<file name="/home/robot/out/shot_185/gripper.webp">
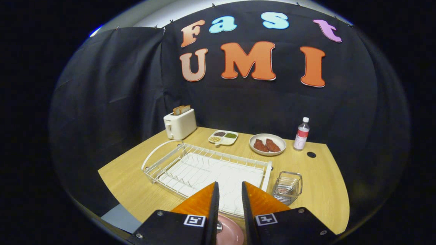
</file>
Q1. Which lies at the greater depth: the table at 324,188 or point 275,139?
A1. Point 275,139.

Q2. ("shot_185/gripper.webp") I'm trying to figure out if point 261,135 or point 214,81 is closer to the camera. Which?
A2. Point 261,135.

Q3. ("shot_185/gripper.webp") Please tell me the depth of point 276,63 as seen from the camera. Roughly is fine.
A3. About 58 cm.

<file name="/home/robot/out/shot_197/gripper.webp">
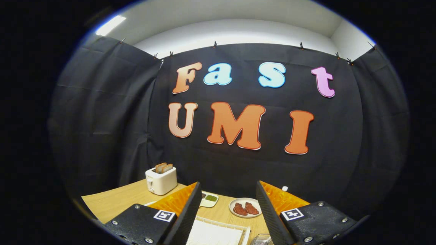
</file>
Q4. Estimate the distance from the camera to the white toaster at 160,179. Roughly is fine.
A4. About 57 cm.

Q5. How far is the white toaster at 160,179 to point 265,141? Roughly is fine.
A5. About 64 cm.

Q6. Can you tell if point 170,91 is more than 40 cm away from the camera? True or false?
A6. True.

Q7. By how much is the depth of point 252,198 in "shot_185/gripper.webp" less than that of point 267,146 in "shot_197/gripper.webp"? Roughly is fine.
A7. 58 cm.

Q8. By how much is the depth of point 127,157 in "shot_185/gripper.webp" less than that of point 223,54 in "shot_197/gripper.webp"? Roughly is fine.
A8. 31 cm.

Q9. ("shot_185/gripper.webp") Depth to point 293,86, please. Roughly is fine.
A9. About 58 cm.

